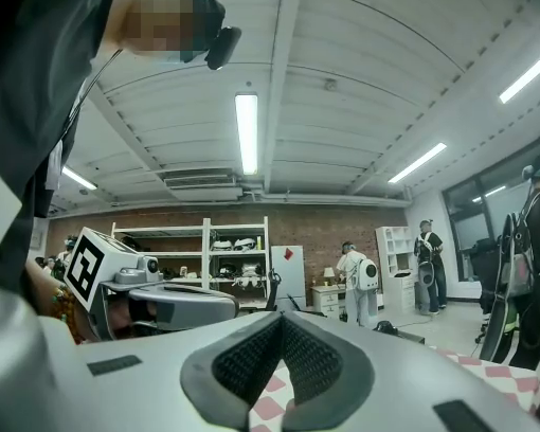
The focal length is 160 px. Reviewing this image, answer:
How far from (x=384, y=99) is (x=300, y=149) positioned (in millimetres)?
1409

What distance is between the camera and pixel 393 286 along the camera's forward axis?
2.673 metres

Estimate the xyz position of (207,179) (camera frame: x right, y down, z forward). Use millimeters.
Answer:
(-1104, -649, 2754)

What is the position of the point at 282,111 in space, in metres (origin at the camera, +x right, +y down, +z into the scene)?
(0.128, -1.291, 1.829)

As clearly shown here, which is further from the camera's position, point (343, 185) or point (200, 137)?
point (343, 185)

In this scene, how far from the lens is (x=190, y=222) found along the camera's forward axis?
11.056 ft

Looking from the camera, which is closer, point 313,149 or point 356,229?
point 313,149

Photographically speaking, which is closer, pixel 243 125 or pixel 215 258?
pixel 243 125

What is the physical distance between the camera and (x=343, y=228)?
11.345ft

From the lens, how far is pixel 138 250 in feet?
9.673

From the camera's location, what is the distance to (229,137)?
2.214 m

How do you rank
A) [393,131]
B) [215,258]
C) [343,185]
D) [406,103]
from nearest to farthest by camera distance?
[406,103] → [393,131] → [215,258] → [343,185]

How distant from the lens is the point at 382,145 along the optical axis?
2205 millimetres

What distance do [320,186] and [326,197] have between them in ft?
1.763

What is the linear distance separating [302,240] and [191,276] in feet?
7.361

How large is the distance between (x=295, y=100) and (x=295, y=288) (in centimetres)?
262.3

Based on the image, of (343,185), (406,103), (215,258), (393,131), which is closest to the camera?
(406,103)

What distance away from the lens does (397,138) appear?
1.993m

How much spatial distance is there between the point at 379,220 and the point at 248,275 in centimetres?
349.7

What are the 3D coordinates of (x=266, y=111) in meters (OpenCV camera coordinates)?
(-0.064, -1.284, 1.833)

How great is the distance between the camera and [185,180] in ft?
9.009

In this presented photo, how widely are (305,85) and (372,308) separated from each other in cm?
366.2

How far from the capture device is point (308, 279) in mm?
3037
